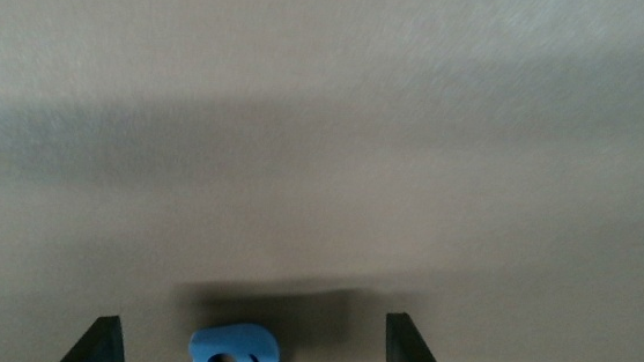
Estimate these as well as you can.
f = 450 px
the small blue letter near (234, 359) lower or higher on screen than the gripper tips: lower
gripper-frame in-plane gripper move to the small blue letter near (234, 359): left: 0.3 inches, down: 0.7 inches
